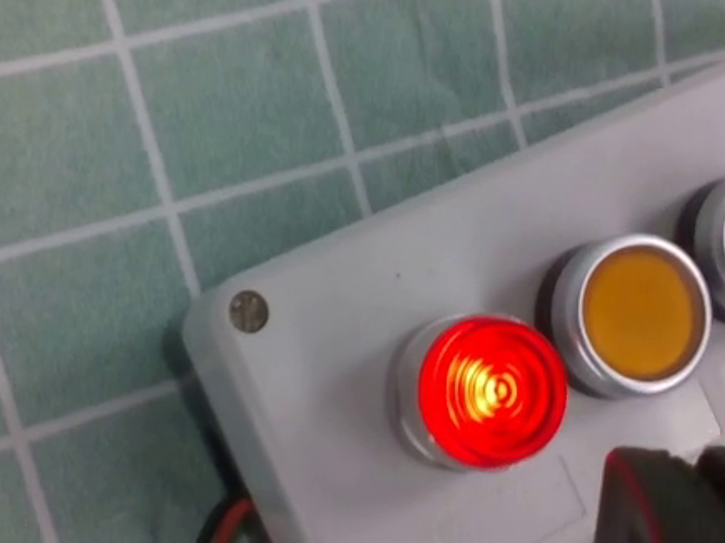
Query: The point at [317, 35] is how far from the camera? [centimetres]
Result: Approximately 25.1 cm.
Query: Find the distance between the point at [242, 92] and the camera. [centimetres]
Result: Approximately 24.3 cm.
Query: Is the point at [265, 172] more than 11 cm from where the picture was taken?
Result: Yes.
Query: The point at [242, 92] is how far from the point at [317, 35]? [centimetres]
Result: Approximately 2.4 cm.
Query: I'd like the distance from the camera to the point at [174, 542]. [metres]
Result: Approximately 0.221 m.
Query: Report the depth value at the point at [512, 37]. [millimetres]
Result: Approximately 266 mm.
